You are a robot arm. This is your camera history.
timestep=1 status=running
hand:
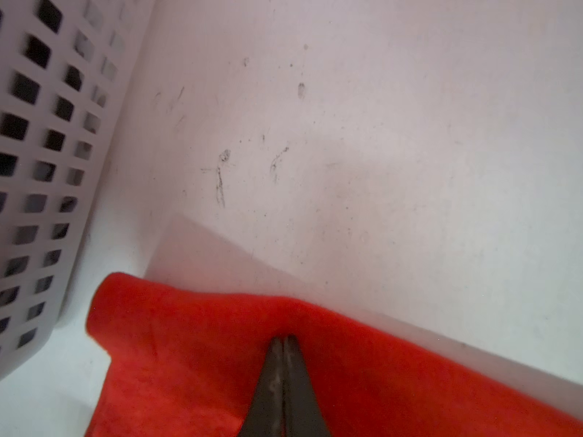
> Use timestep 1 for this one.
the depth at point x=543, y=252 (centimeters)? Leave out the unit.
9.2
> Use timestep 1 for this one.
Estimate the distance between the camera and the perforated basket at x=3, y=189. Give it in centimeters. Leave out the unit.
7.1
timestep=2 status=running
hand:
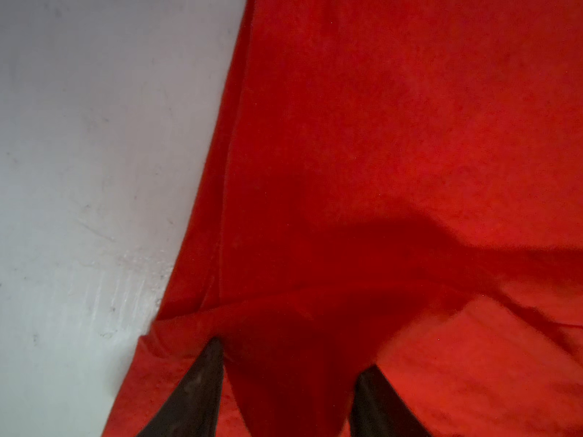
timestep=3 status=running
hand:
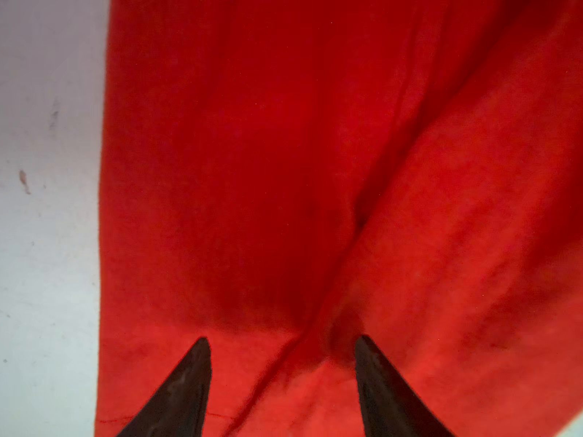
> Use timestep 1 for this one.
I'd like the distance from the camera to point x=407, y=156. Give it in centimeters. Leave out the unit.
9.9
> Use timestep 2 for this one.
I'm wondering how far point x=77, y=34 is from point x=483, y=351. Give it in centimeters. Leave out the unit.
19.3
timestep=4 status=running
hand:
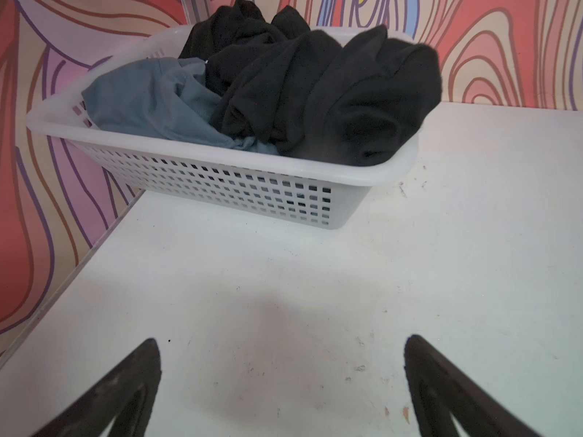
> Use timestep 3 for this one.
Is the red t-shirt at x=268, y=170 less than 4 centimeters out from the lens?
No
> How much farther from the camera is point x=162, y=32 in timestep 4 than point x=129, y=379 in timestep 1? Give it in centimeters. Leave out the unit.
23.9
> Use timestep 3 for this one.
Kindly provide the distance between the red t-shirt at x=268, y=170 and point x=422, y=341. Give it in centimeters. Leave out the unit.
9.5
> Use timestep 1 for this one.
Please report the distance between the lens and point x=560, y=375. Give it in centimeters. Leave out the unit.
9.0
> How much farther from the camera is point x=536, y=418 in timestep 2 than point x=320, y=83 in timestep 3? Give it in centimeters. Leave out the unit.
3.5
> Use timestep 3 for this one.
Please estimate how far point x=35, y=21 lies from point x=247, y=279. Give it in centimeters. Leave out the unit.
13.2
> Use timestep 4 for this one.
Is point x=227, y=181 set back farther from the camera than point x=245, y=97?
Yes
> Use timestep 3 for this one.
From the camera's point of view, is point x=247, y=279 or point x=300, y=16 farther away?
point x=247, y=279
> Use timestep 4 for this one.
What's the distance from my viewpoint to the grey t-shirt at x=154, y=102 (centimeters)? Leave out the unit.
24.3
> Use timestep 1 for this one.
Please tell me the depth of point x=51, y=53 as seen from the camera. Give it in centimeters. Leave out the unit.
7.3
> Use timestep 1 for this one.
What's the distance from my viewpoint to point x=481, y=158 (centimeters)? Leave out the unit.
9.5
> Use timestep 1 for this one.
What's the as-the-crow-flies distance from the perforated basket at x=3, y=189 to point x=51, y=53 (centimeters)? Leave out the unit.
4.3
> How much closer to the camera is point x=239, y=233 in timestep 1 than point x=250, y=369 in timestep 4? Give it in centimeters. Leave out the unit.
7.7
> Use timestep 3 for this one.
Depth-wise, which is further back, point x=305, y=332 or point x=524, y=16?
point x=305, y=332
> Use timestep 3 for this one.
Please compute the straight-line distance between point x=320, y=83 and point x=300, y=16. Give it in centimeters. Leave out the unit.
2.1
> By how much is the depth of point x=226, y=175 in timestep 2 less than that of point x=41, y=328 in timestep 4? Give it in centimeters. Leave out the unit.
11.3
